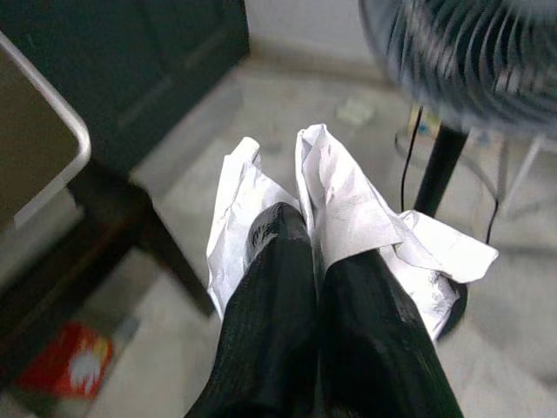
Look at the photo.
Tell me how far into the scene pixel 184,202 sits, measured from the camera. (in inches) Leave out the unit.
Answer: 38.5
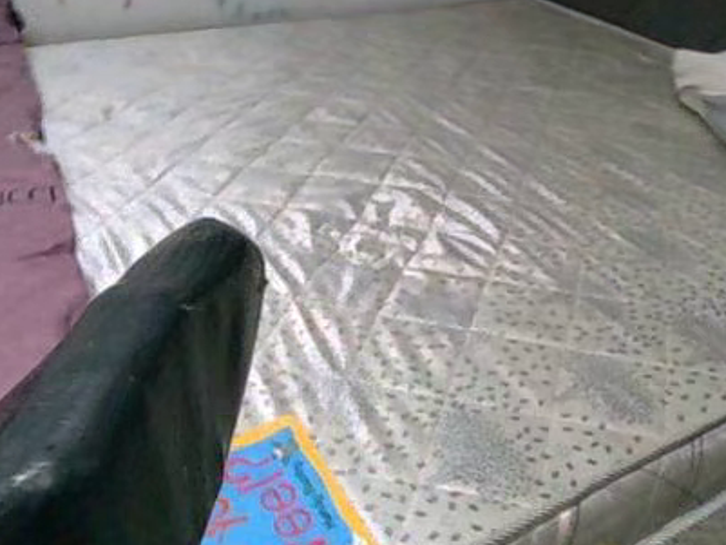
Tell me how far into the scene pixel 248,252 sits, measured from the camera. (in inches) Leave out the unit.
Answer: 3.9
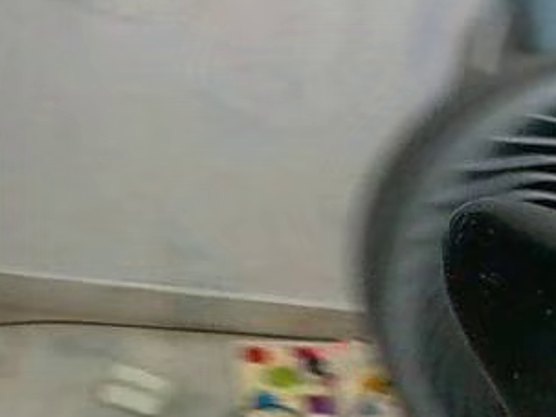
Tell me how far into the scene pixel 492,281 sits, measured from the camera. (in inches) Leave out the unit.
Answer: 3.9
